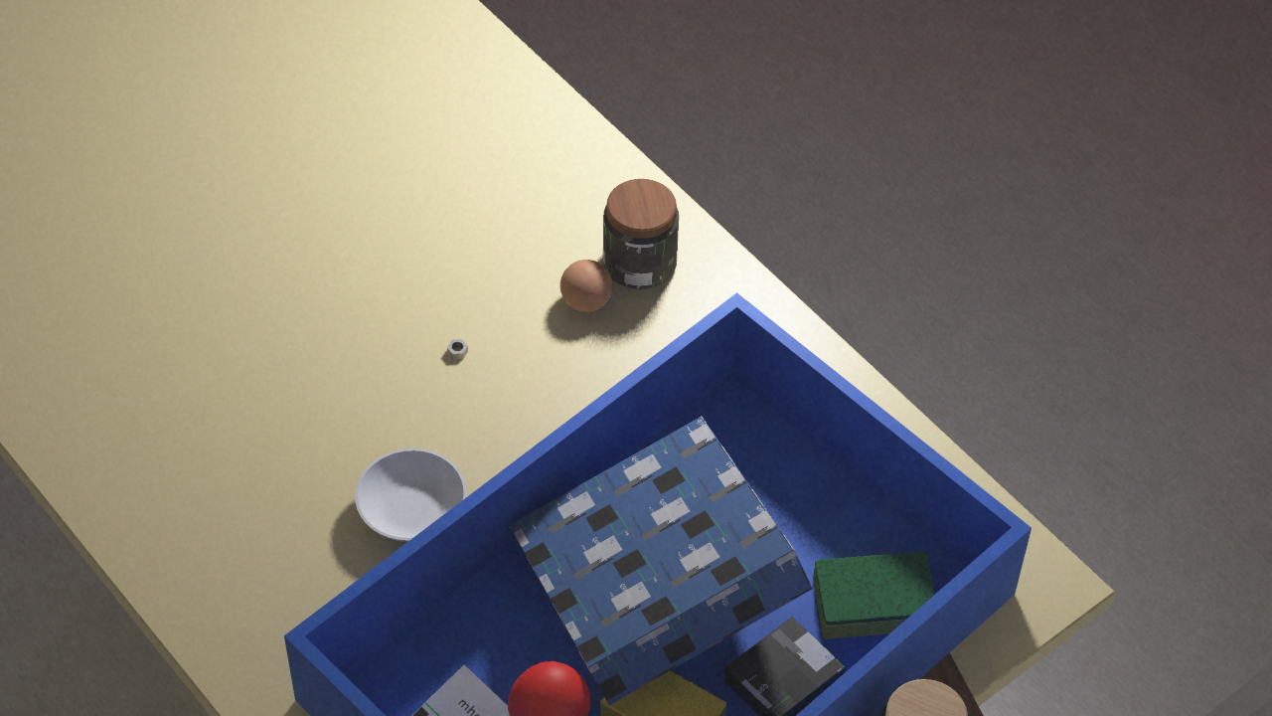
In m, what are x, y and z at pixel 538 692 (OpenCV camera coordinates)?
(-0.090, 0.306, 2.341)

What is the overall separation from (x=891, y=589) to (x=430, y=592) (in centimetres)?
45.4

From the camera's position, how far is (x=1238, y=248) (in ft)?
12.892

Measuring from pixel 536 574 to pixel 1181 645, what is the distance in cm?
133.5

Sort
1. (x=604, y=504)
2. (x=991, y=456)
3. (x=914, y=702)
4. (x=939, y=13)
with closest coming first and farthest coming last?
(x=914, y=702), (x=604, y=504), (x=991, y=456), (x=939, y=13)

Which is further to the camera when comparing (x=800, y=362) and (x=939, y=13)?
(x=939, y=13)

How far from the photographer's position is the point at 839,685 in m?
2.359

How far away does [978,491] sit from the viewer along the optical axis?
8.183 ft

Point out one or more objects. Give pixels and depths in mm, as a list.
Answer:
- bowl [407, 491]: 2622 mm
- sponge [871, 592]: 2521 mm

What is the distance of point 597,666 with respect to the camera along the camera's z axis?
2366 mm

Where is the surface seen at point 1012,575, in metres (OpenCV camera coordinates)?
(0.370, 0.214, 2.517)

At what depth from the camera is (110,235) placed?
9.279 ft

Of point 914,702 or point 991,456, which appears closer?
point 914,702

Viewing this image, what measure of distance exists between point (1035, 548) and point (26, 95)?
49.83 inches

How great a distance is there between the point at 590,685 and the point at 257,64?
92.1 centimetres

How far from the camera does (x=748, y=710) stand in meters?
2.475

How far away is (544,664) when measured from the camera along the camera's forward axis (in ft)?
7.760

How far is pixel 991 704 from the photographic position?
3.434 meters
